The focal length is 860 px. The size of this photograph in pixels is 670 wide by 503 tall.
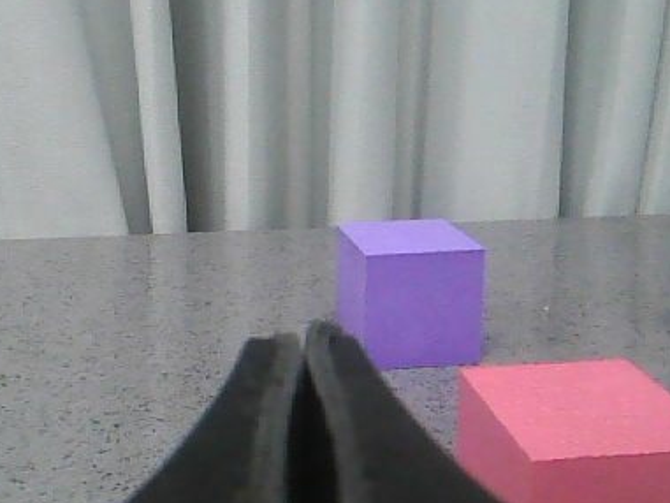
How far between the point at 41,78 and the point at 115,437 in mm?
346

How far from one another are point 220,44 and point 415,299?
321 millimetres

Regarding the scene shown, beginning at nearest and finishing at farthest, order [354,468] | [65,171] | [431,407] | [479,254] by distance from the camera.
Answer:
[354,468] < [431,407] < [479,254] < [65,171]

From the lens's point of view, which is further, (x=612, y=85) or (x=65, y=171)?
(x=612, y=85)

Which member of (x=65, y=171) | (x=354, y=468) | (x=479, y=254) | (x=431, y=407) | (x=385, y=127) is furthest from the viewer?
(x=385, y=127)

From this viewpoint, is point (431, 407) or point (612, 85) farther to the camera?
point (612, 85)

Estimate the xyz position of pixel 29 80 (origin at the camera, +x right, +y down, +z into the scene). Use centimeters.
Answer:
(-22.3, -12.5, 61.6)

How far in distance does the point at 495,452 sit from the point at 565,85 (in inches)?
20.19

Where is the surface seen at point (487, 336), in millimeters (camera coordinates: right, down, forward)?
(83, 46, 477)

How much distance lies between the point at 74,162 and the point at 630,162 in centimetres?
45.1

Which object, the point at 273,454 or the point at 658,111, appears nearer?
the point at 273,454

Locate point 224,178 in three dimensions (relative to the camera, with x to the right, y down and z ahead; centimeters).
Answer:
(-8.9, -5.9, 68.7)

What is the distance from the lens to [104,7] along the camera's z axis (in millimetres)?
629

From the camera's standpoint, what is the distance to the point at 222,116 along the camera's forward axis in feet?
2.202

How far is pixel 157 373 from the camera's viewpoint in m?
0.424

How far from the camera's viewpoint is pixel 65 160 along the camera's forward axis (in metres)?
0.638

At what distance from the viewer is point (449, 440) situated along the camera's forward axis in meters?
0.368

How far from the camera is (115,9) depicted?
0.632 meters

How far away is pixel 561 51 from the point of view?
2.241ft

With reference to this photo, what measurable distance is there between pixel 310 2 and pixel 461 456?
1.545 feet

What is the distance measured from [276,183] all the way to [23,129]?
203mm

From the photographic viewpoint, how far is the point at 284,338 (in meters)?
0.118

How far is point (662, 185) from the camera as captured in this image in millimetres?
737
